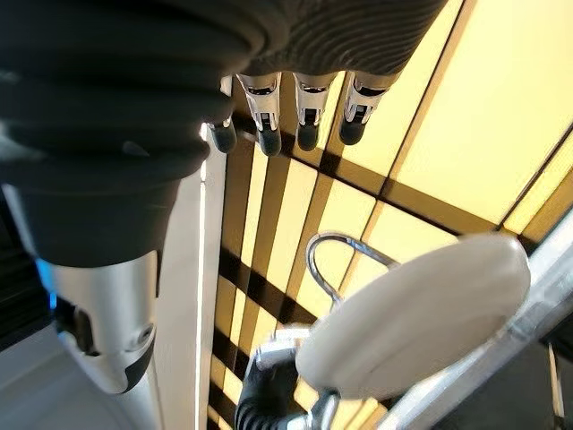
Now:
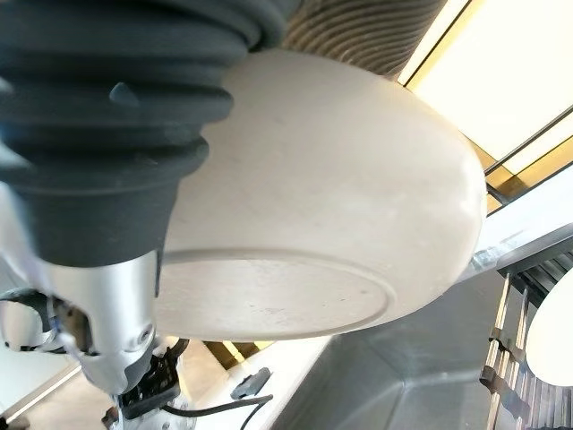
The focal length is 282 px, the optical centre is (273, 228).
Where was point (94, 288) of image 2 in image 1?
on the gripper
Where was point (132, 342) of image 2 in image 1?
on the gripper
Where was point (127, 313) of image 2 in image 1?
on the gripper
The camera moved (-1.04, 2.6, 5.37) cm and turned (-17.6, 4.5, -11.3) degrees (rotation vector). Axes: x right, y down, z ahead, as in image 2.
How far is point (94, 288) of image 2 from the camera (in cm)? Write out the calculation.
In image 1: it moves with the camera, so can't triangulate
Estimated depth: about 6.5 cm
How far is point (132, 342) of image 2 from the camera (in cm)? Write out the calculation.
In image 1: it moves with the camera, so can't triangulate
Estimated depth: about 8.0 cm
